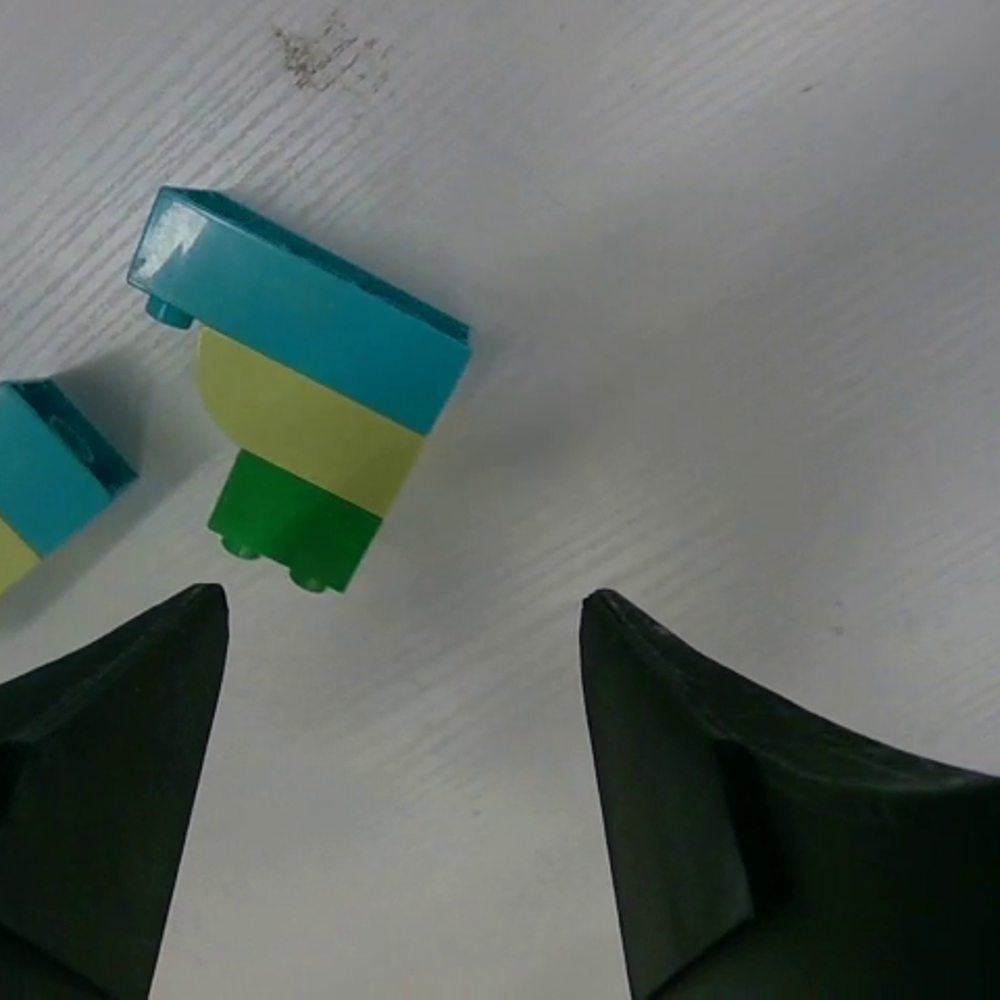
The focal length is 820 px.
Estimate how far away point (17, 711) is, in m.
0.087
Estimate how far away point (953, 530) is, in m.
0.190
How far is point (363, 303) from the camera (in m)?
0.148
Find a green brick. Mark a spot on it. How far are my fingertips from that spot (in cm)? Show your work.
Where the fingertips would meet: at (396, 605), depth ≈ 14.9 cm
Green brick: at (276, 515), depth ≈ 16.3 cm
Forward = object depth - fingertip depth = 16.3 - 14.9 = 1.4 cm
Right of the fingertips ≈ -2.5 cm
Down from the fingertips ≈ -1.6 cm
Distance = √(forward² + right² + down²) = √(1.4² + (-2.5)² + (-1.6)²) = 3.3 cm
